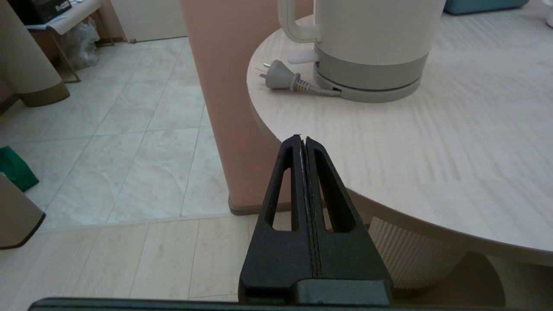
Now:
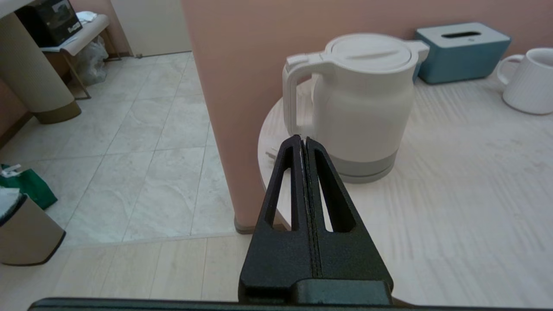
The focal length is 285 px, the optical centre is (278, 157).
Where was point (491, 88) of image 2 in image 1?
[530, 16]
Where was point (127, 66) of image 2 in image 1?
[120, 51]
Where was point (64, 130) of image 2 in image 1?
[50, 112]
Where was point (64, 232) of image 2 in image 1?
[43, 214]
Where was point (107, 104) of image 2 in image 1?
[98, 87]
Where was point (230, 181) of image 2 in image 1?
[222, 151]
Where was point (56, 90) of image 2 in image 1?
[42, 69]
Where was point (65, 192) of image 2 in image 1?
[47, 173]
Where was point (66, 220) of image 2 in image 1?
[46, 202]
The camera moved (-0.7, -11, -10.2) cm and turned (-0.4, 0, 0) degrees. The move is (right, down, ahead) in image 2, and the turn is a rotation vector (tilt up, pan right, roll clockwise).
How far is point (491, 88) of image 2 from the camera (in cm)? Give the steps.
Same point in image 1: (530, 16)
Lens distortion: small
Without the rotation = (530, 16) rotated by (0.4, 0, 0) degrees = (531, 14)
Parallax in y = 14 - 88 = -74 px
Pixels from centre = 14 - 157 = -143 px
Depth = (focal length × move down - pixels from centre × move ahead) / parallax = (285 × (-11) - (-143) × (-10.2)) / (-74) = (-3135 - 1458.6) / (-74) = -4593.6 / (-74) = 62.1 cm
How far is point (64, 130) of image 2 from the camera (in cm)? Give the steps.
Same point in image 1: (50, 112)
Lens distortion: small
Without the rotation = (50, 112) rotated by (0.4, 0, 0) degrees = (50, 110)
Parallax in y = 110 - 130 = -20 px
Pixels from centre = 110 - 157 = -47 px
Depth = (focal length × move down - pixels from centre × move ahead) / parallax = (285 × (-11) - (-47) × (-10.2)) / (-20) = (-3135 - 479.4) / (-20) = -3614.4 / (-20) = 180.7 cm
